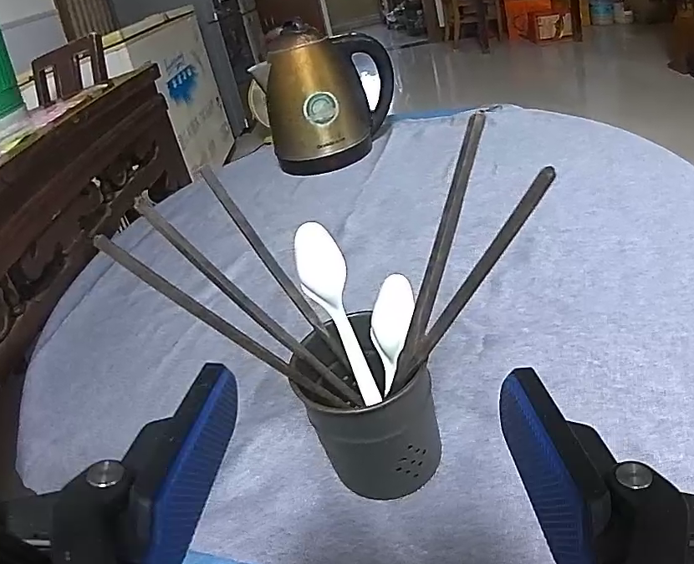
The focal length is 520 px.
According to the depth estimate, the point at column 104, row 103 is 80.3 centimetres from the camera.
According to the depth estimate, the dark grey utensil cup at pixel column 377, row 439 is 27.3 centimetres from the camera.
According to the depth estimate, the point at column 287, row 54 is 70.1 centimetres from the camera.
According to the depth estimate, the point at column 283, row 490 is 33.3 centimetres from the camera.
